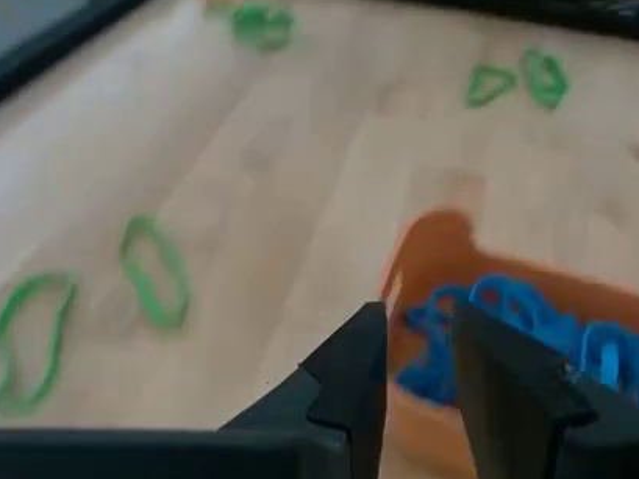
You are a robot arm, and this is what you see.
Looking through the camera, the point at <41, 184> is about 32.8cm away.
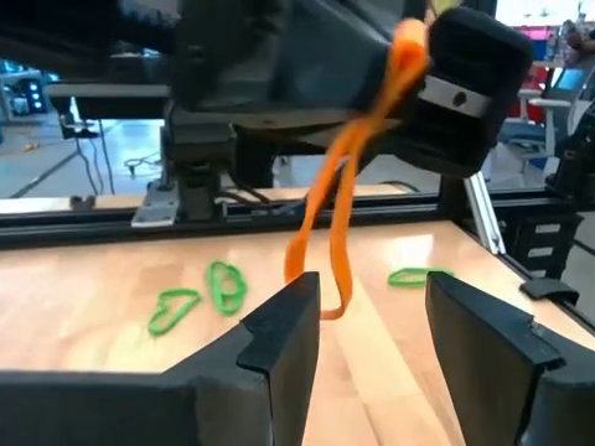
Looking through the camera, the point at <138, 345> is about 34.8cm away.
